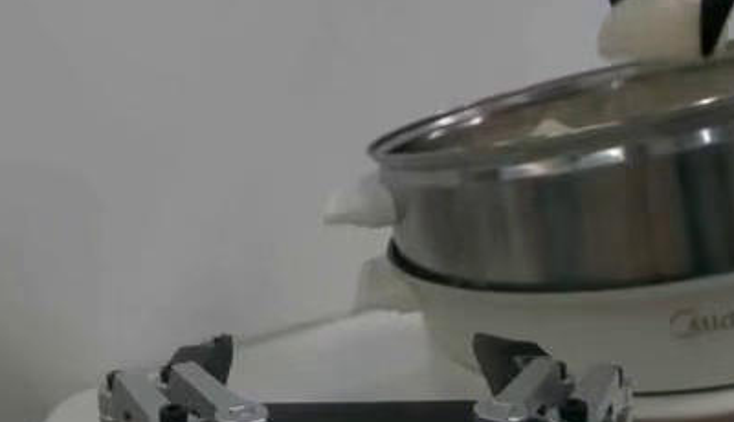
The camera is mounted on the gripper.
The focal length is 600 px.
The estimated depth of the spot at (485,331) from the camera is 0.323m.
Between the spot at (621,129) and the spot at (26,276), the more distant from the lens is the spot at (26,276).
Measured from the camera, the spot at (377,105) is 0.683m away.
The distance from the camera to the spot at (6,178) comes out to 0.660m.
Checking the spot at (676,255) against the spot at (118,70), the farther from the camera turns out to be the spot at (118,70).
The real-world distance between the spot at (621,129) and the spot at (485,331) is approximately 0.126m.
